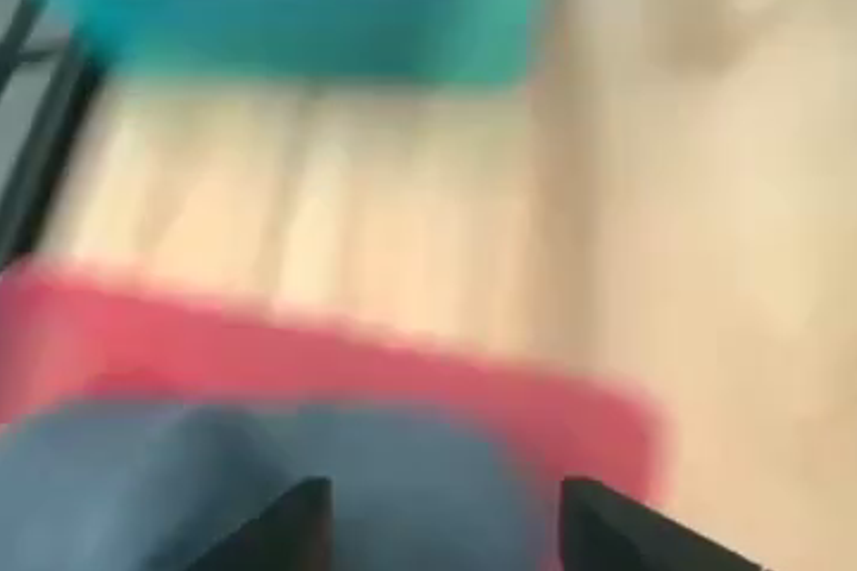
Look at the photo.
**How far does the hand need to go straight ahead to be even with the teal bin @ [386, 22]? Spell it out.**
thirty centimetres

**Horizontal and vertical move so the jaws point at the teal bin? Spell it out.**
one centimetre to the left and nine centimetres up

